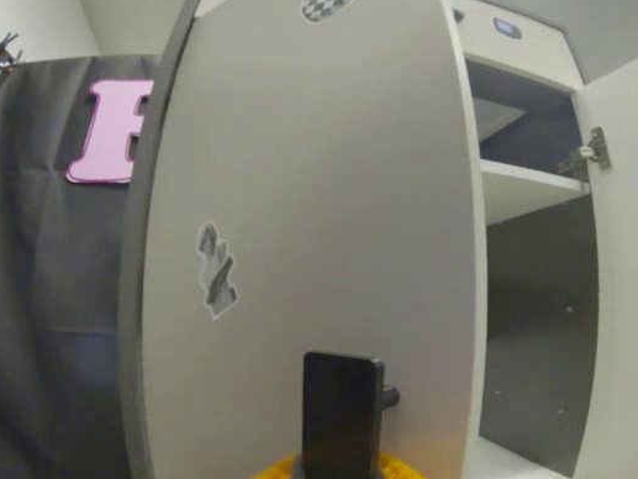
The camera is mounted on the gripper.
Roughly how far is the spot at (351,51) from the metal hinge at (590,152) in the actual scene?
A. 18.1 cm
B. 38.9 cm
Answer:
B
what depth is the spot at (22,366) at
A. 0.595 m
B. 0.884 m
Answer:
A
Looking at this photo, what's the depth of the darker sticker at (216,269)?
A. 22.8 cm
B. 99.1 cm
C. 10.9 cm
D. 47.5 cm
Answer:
A
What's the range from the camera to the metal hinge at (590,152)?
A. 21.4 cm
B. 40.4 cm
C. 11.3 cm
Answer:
B
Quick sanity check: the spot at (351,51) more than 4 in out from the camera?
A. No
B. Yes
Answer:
B
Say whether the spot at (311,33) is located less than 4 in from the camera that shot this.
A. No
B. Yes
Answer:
A
